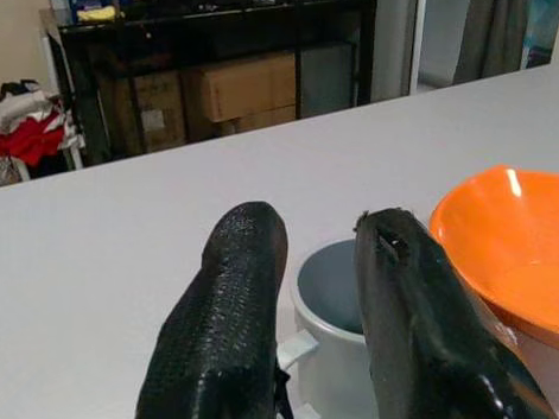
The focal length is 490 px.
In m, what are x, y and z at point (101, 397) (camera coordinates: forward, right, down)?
(0.292, -0.106, 0.111)

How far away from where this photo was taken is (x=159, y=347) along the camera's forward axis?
6.7 centimetres

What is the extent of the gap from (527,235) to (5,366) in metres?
0.38

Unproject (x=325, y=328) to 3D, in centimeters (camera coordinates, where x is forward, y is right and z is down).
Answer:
(21.2, 2.0, 5.1)

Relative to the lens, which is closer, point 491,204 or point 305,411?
point 305,411

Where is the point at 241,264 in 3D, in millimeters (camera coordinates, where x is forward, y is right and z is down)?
(71, -5, 8)

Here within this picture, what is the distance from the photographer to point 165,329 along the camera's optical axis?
68 mm

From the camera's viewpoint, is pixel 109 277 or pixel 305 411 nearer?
pixel 305 411

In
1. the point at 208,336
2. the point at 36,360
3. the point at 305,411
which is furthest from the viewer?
the point at 36,360

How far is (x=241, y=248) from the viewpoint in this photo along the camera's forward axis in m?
0.07

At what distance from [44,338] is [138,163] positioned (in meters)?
0.29

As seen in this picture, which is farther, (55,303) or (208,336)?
(55,303)

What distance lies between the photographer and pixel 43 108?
1504 millimetres

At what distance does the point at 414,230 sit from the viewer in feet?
0.26

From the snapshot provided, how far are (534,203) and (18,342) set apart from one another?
1.280 feet

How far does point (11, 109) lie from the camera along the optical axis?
1473 millimetres

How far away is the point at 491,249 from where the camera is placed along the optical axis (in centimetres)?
36.3

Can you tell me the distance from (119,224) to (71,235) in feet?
0.14

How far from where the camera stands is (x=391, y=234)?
0.08 metres

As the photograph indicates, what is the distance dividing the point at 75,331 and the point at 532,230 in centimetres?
34.5

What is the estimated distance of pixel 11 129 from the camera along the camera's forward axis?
1.50m

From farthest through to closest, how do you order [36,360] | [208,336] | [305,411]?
1. [36,360]
2. [305,411]
3. [208,336]

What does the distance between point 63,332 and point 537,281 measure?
33.9 centimetres
